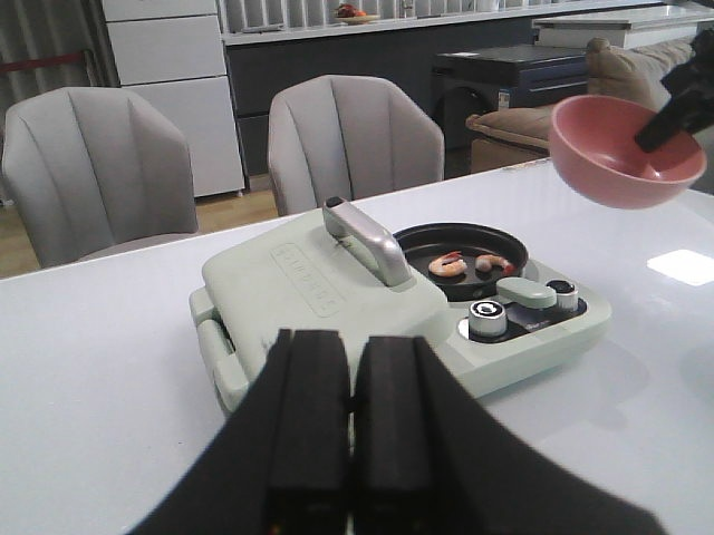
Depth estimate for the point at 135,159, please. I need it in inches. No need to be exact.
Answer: Somewhere near 65 in.
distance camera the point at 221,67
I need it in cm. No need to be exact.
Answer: Approximately 318 cm.
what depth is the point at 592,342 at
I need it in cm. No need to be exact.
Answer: Roughly 51 cm from the viewpoint.
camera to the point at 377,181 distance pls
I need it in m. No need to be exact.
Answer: Roughly 1.51 m.
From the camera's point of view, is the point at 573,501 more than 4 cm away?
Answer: yes
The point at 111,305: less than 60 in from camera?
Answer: yes
